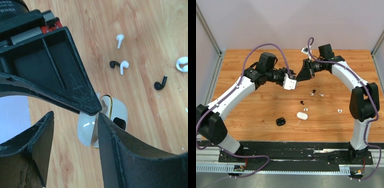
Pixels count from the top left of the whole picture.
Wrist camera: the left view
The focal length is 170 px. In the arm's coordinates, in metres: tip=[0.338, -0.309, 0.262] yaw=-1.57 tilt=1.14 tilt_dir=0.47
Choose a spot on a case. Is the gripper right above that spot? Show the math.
Case: pixel (116, 111)
Spot straight below the gripper: (83, 115)
Offset right in the image ≈ 0.020 m
Offset up in the image ≈ 0.003 m
Image right, in the arm's axes = (cos(yaw), sin(yaw)) = (cos(-1.57), sin(-1.57)) = (0.001, -1.000)
Image up, in the arm's axes = (-sin(yaw), cos(yaw)) = (1.000, 0.001)
Move = offset right × image right + offset up × image up = 0.020 × (0.001, -1.000) + 0.003 × (1.000, 0.001) = (0.003, -0.020) m
New position = tip + move = (0.338, -0.309) + (0.003, -0.020) = (0.341, -0.329) m
Length of the move = √(0.003² + (-0.020)²) = 0.02022 m
Lined up (within 0.02 m)? 0.02022 ≥ 0.02, so no
